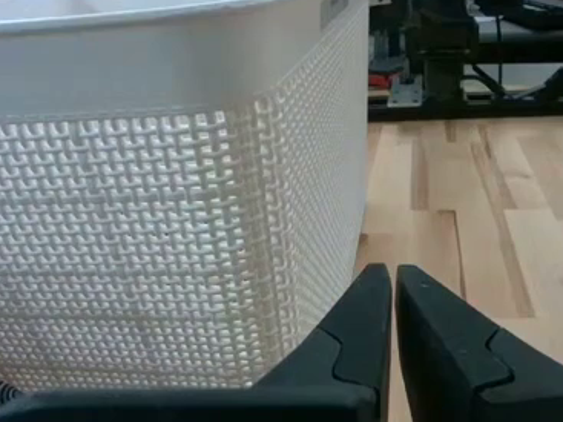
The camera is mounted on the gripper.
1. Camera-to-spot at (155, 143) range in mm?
about 131 millimeters
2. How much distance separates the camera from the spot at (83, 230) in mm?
about 153 millimeters
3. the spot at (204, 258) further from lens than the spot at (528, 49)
no
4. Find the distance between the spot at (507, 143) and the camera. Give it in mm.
about 599 millimeters
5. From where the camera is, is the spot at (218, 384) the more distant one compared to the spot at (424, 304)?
yes
